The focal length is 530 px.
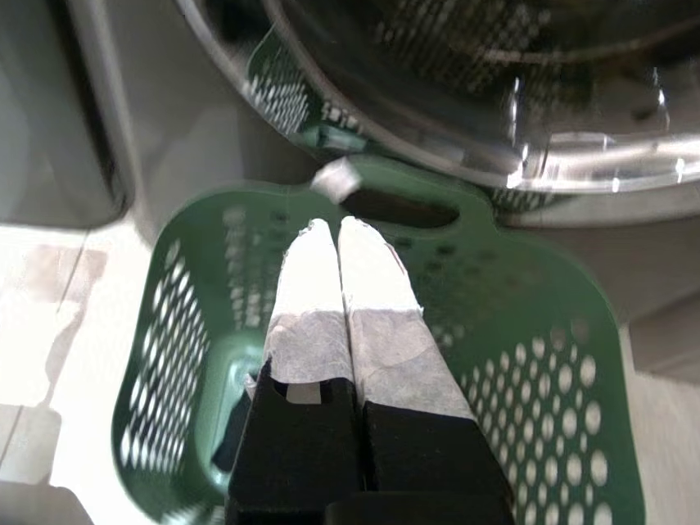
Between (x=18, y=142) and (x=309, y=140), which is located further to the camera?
(x=18, y=142)

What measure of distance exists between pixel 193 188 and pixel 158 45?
0.19 m

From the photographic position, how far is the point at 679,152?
38.3 cm

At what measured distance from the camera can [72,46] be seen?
444 millimetres

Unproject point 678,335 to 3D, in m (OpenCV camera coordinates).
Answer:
(0.427, 0.095, 0.734)

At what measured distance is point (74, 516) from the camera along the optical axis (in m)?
0.55

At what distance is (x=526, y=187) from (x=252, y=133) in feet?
0.71

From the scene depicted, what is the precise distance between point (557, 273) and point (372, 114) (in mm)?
226

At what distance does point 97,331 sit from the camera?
25.41 inches

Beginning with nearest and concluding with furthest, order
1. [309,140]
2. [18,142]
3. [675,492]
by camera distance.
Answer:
[309,140] < [18,142] < [675,492]

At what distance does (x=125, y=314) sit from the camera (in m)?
0.66

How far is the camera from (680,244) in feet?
1.73

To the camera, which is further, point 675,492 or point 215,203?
point 675,492

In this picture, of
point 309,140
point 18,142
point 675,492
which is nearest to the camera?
point 309,140

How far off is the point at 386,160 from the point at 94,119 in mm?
339

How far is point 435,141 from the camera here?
15.43 inches

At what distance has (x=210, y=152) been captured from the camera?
0.46 metres

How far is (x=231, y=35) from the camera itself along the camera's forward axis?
0.33m

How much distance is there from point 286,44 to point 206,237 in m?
0.21

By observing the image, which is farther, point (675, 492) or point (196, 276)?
point (675, 492)

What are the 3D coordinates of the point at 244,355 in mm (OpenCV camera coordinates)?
(-137, 122, 677)

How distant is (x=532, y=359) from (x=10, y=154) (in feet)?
1.94

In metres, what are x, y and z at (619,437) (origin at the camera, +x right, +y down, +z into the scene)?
(0.210, 0.137, 0.434)
